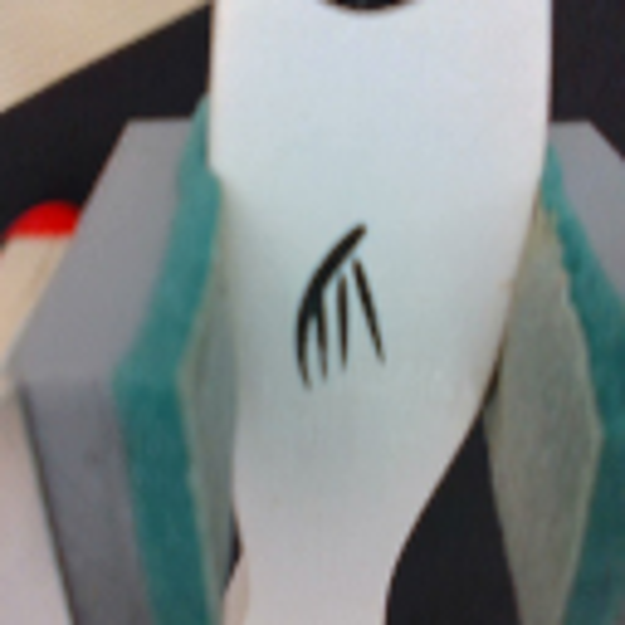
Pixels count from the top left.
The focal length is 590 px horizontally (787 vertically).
Camera-to-point at 109,134 range in inches?

7.8 inches

In the actual world, the point at 21,65 is how far from the point at 422,539 in inches?

8.0 inches

How far apart, point to point, are the point at 109,134 and the point at 144,70 in inches?

0.8 inches

how far away is the point at 144,70 from the camera in this shot
Give it in inches.

7.6 inches

Distance of the point at 124,75 from the lens in inches?

7.6 inches

Does the point at 31,148 appear closer to the camera than the point at 422,539 in this picture?

yes

Tell me how far into the scene the point at 607,70 sits, measured from the camera. Give it in inches.

7.5 inches

